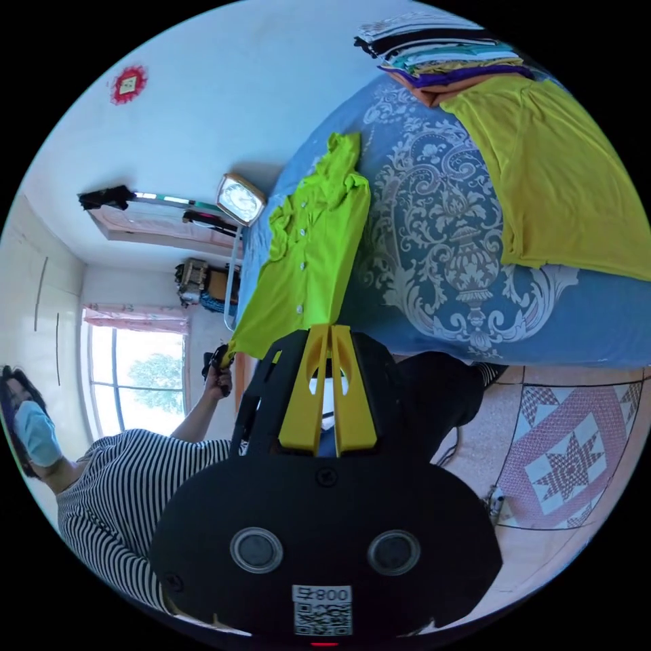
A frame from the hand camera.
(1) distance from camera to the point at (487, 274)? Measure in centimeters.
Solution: I'd say 29.1 centimeters.
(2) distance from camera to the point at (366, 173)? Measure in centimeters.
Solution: I'd say 59.1 centimeters.
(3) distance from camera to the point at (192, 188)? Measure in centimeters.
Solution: I'd say 155.0 centimeters.
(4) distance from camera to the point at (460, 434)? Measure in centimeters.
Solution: I'd say 97.3 centimeters.
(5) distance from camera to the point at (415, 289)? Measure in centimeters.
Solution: I'd say 42.9 centimeters.
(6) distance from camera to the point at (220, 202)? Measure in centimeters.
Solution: I'd say 179.8 centimeters.
